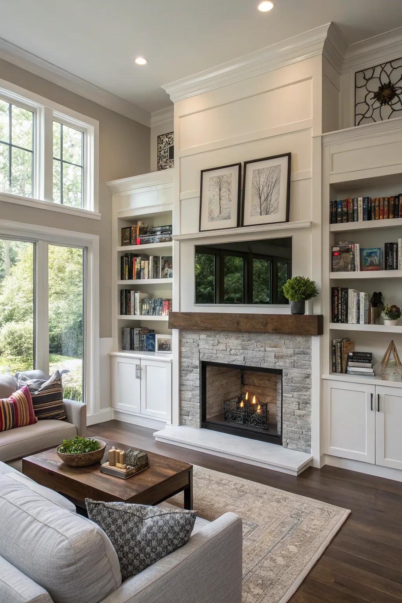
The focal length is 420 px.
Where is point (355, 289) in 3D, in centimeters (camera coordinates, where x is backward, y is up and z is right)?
(-375, 11, 137)

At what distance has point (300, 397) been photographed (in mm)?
3643

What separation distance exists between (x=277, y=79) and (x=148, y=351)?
3129 millimetres

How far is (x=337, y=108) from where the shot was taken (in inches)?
151

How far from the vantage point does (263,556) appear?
2297mm

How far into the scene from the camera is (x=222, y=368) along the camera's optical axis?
4.43m

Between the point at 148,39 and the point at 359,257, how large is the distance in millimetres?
2643

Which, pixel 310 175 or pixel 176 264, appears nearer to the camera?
pixel 310 175

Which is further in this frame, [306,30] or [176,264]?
[176,264]

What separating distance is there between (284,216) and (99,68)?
243cm

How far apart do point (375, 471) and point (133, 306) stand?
3049mm

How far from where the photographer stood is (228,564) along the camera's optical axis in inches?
59.6

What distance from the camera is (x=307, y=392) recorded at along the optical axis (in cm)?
361

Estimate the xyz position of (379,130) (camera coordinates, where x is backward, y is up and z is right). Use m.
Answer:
(-3.30, 1.34, 1.40)

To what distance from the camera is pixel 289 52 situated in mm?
3639

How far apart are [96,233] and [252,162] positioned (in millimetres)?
2011

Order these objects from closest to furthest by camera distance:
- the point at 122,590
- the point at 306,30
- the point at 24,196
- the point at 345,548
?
the point at 122,590 → the point at 345,548 → the point at 306,30 → the point at 24,196

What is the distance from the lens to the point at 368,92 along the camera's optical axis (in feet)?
12.3

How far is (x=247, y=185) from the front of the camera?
12.8ft

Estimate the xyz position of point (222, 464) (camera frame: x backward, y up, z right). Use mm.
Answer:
(-3584, -1387, 182)

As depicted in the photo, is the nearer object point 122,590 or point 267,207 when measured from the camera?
point 122,590

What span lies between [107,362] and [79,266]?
117 cm

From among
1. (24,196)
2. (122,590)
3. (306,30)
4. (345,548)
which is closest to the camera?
(122,590)
